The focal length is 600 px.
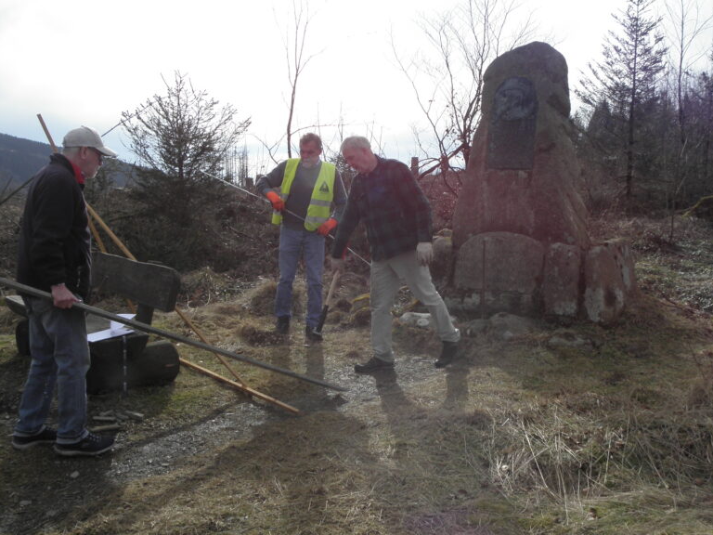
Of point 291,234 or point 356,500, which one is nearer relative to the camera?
point 356,500

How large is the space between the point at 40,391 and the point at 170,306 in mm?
873

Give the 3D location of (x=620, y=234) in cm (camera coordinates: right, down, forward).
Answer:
(494, -62, 1094)

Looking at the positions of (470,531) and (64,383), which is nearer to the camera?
(470,531)

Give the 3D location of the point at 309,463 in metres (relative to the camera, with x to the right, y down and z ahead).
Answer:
(-0.26, 1.09, 3.33)

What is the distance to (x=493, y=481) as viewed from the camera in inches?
118

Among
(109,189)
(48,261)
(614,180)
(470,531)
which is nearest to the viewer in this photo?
(470,531)

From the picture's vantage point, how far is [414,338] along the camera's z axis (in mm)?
6030

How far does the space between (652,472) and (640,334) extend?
10.1 feet

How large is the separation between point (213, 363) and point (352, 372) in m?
1.26

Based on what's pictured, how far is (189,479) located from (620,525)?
2.14 metres

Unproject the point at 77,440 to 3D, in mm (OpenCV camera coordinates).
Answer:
(-1569, 976, 3443)

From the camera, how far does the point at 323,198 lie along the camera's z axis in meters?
5.97

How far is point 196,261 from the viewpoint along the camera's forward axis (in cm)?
1064

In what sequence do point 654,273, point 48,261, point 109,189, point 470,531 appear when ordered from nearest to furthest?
point 470,531 < point 48,261 < point 654,273 < point 109,189

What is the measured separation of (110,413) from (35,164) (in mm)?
60653

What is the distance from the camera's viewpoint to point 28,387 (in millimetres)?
3510

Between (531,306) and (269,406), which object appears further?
(531,306)

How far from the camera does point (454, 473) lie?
313 centimetres

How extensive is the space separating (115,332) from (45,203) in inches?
56.9

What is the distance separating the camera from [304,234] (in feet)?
19.8

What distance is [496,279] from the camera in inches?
248

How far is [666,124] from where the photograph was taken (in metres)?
17.1
